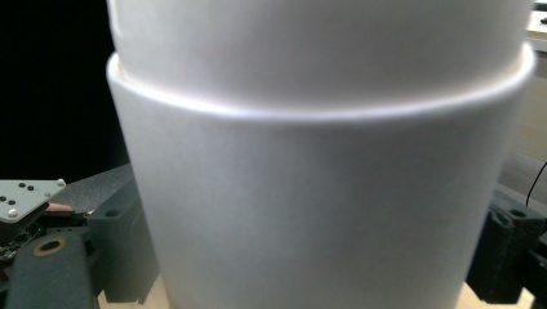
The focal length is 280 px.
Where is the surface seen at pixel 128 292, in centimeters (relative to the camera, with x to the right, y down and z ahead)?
(-3.7, 3.6, 7.1)

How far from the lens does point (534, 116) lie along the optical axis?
1.248 m

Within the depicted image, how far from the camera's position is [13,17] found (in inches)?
29.69

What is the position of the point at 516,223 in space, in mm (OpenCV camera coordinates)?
(56, 16, 64)

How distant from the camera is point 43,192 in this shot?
0.260 m

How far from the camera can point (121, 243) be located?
6.7cm

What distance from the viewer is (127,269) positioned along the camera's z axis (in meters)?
0.069

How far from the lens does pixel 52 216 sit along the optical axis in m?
0.295

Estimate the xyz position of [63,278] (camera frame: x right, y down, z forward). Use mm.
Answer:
(-40, 24, 54)

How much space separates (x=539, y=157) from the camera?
1.280 meters

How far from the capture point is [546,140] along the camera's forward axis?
1.242 metres

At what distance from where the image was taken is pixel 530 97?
123.8 cm
